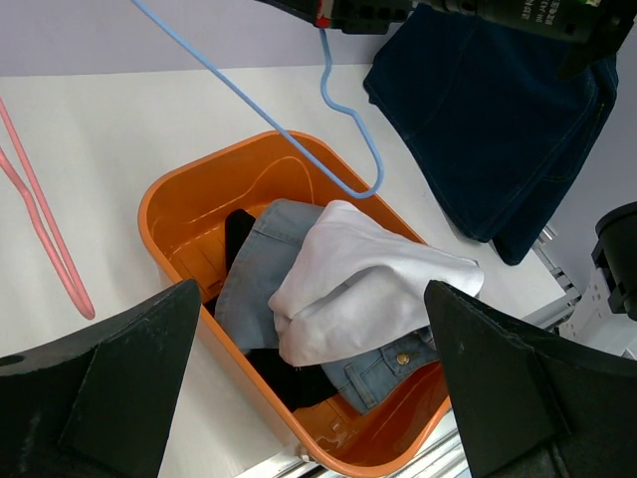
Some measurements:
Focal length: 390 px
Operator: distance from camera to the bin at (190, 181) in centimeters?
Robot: ~46.1 cm
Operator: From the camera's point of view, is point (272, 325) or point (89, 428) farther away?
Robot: Point (272, 325)
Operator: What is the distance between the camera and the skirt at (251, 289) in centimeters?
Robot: ~47.0 cm
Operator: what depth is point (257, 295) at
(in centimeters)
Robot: ~46.4 cm
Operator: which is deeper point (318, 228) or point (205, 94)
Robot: Point (205, 94)
